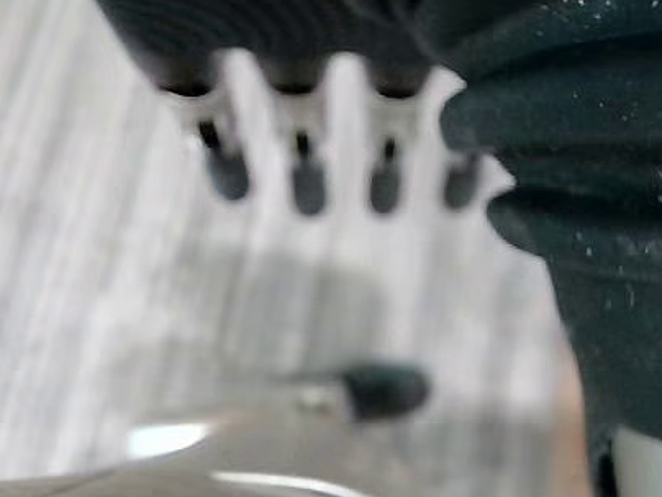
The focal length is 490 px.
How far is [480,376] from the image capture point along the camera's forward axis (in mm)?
540

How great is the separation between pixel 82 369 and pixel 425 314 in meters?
0.368

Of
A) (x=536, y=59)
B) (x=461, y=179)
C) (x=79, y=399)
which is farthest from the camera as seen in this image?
(x=79, y=399)

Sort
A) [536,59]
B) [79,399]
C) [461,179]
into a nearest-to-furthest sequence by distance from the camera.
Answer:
[536,59], [461,179], [79,399]

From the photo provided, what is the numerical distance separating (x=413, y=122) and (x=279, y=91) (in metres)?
0.039

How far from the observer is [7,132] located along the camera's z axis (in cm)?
55.8

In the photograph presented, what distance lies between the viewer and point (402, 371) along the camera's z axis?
53.1 centimetres

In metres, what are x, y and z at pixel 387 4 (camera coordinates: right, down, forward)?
(0.008, -0.033, 0.072)

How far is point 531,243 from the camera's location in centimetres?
7.6

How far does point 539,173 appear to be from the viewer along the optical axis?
7.4cm

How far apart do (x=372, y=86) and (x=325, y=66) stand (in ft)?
0.043

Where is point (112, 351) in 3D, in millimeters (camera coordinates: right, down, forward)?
(-227, 108, 506)

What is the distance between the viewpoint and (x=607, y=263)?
66 mm

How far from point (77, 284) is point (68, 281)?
1.1 cm

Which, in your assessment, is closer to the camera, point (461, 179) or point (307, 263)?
point (461, 179)

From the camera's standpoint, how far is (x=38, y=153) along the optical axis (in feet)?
1.821

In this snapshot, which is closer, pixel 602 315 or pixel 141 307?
pixel 602 315

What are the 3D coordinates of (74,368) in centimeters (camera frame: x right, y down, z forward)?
(-26.3, 12.3, 49.8)

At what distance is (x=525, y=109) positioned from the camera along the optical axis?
0.065 m

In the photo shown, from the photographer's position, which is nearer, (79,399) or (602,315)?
(602,315)

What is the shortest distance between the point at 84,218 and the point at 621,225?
1.847 ft

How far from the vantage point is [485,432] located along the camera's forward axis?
0.526 m

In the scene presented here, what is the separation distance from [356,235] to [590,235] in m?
0.495
